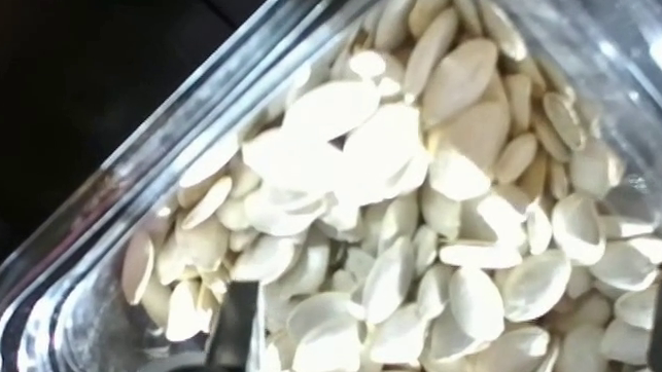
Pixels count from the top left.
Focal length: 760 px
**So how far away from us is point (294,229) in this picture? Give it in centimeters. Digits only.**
16.5

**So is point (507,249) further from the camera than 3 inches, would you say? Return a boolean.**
True

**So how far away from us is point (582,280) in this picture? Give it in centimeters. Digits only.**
17.8

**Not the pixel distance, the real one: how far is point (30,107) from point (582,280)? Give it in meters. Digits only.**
0.142

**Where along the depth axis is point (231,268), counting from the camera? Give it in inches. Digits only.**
6.7

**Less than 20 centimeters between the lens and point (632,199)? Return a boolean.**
True

